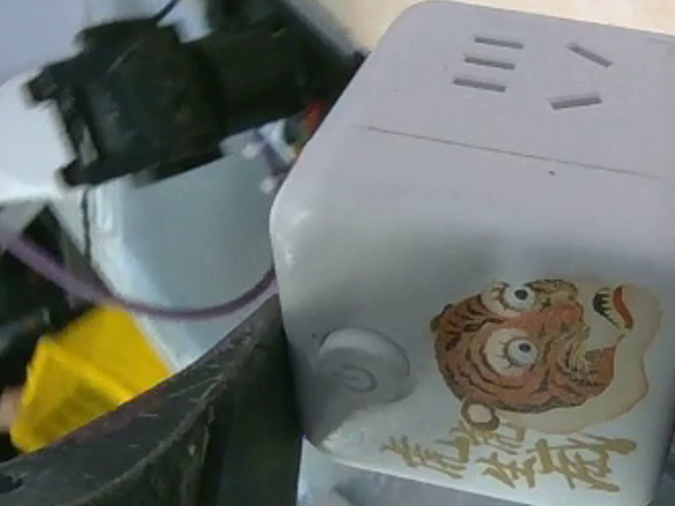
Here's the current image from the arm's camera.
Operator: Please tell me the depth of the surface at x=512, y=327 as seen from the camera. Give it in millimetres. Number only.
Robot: 110
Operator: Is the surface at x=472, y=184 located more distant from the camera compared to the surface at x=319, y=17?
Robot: No
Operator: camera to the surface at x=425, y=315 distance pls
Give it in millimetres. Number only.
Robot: 113
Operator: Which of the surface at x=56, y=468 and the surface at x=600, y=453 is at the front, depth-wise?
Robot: surface at x=56, y=468
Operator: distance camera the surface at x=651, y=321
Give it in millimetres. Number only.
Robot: 103
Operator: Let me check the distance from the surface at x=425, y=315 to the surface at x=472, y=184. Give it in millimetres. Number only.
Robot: 18
